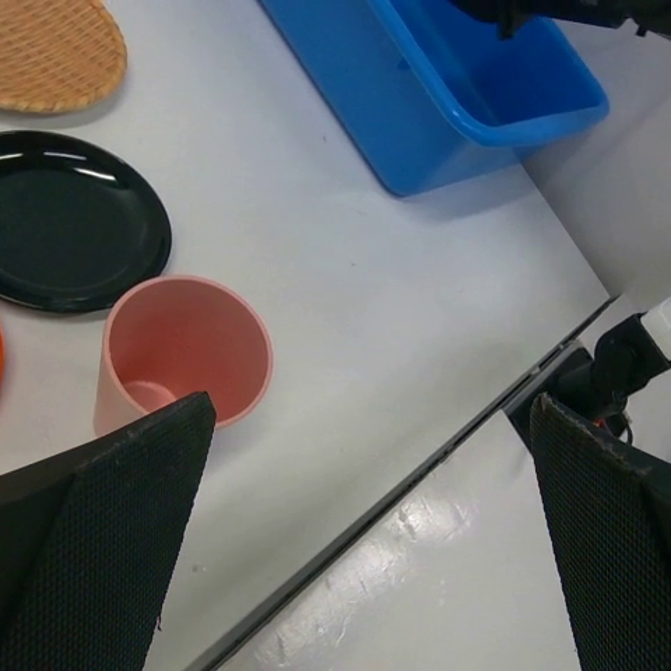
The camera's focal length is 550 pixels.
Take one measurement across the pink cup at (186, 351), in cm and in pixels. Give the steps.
True size ≈ 8.8 cm
Opposite edges: (100, 358), (270, 346)
Size in pixels = √((270 − 100)² + (358 − 346)²) = 170 px
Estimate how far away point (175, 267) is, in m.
0.44
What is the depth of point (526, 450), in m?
0.57
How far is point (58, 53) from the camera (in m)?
0.44
